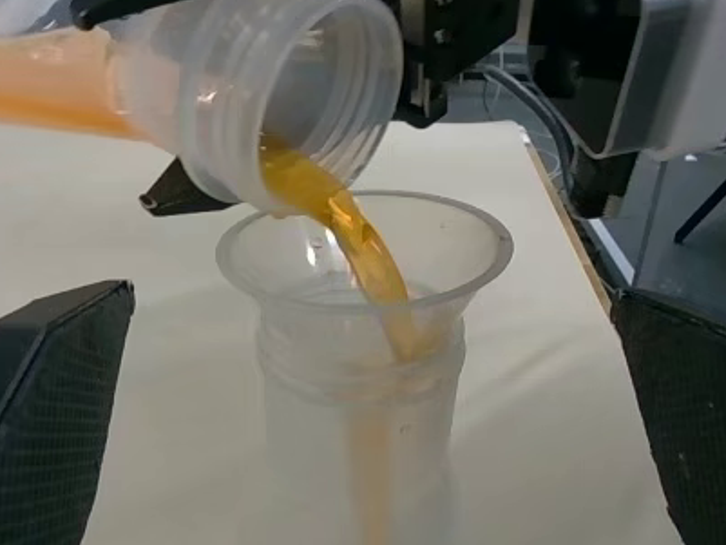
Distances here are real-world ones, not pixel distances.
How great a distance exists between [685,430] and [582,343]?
0.896 ft

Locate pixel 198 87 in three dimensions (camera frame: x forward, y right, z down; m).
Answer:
(0.121, -0.028, -0.032)

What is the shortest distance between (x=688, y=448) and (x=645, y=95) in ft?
0.22

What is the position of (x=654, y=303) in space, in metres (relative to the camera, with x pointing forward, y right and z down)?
(0.096, 0.038, 0.004)

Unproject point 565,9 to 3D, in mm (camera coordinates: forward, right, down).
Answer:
(139, 39, -51)

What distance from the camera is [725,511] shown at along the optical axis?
0.253 ft

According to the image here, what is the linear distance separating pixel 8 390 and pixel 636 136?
0.374 ft

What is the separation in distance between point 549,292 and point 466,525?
0.600ft

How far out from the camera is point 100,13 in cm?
11.6

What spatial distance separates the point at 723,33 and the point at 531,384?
0.711 ft

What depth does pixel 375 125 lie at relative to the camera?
0.507 feet

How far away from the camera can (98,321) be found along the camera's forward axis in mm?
86

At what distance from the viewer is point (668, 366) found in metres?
0.09

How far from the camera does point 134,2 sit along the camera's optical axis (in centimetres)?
11.1

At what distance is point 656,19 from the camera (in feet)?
0.39

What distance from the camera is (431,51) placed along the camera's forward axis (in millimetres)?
144

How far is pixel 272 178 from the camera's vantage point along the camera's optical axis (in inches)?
5.50

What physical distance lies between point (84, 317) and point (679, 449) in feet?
0.24
